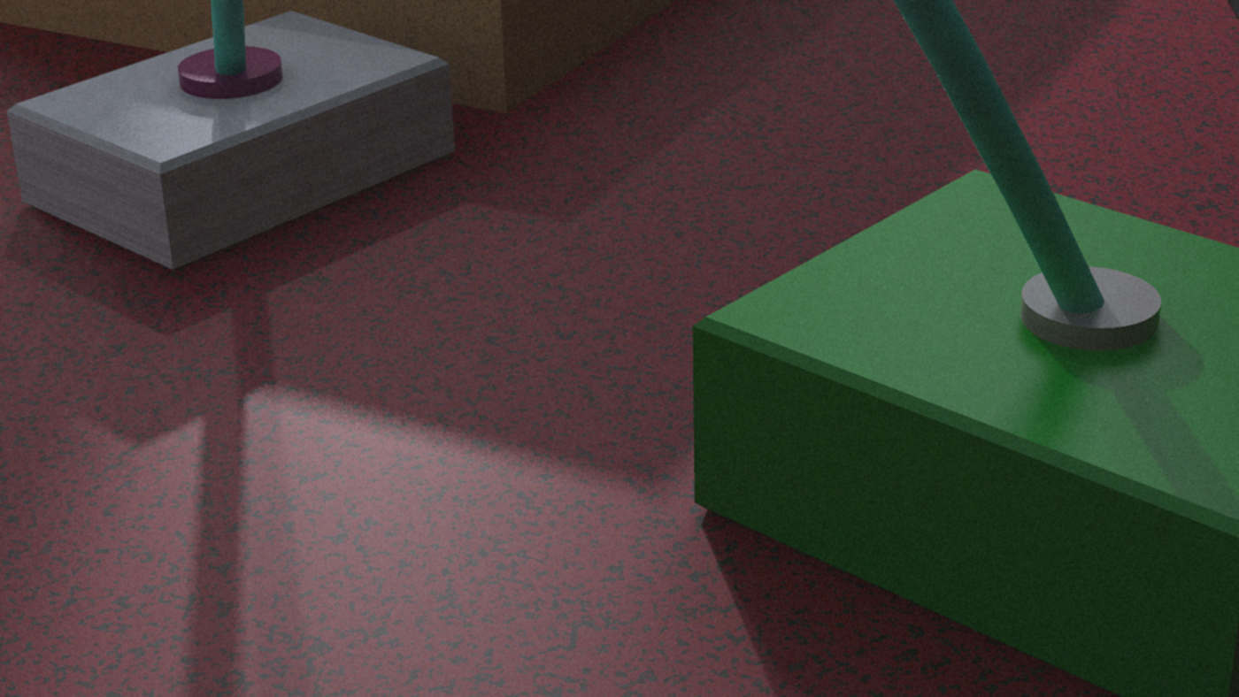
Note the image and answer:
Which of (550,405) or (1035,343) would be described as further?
(550,405)

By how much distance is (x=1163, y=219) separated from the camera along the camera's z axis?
58.3cm

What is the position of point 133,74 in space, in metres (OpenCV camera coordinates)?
(-0.140, -0.079, 0.613)

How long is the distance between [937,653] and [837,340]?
6.5 centimetres

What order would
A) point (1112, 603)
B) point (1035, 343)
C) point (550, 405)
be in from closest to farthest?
1. point (1112, 603)
2. point (1035, 343)
3. point (550, 405)

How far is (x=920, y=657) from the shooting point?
410mm

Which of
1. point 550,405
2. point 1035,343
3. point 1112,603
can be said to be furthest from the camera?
point 550,405

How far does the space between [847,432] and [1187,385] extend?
2.58 inches

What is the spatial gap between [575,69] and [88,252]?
0.186 metres

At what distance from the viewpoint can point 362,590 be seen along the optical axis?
435mm

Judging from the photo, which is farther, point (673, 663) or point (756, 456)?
point (756, 456)

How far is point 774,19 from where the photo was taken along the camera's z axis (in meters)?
0.734

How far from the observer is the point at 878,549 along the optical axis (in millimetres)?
425

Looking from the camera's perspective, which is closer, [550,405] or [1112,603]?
[1112,603]

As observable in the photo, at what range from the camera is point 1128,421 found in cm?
39.5

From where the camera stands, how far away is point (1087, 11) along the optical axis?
734mm

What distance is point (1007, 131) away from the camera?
0.380 m

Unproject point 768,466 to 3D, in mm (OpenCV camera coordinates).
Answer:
(31, 24, 438)

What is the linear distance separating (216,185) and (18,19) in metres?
0.219

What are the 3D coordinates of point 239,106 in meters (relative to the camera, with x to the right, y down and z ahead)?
(-0.105, -0.067, 0.589)

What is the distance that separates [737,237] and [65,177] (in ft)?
0.612

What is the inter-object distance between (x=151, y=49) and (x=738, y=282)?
10.53 inches

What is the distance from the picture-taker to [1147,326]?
42.1 cm
